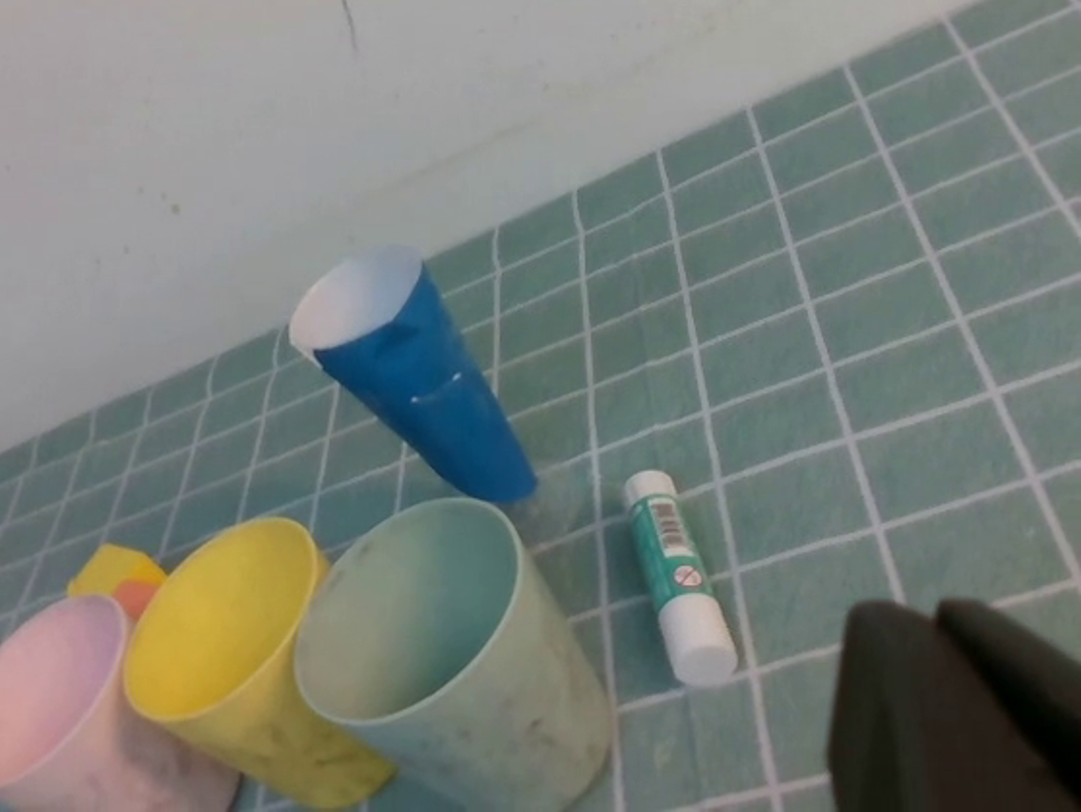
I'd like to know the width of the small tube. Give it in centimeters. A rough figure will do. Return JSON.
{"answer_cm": 2}
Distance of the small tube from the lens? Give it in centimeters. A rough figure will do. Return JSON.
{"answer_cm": 36}
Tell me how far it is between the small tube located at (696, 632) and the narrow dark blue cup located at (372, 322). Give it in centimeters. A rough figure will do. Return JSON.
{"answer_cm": 15}
